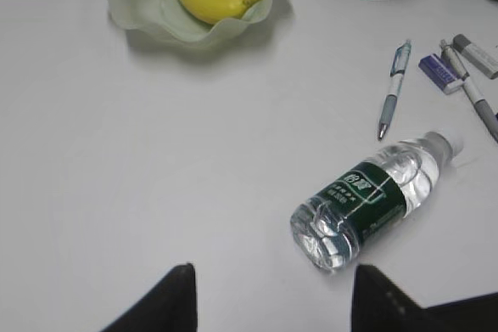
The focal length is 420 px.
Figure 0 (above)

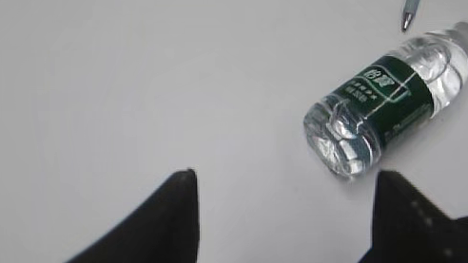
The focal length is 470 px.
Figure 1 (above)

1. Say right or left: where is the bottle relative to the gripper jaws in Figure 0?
right
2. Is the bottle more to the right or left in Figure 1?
right
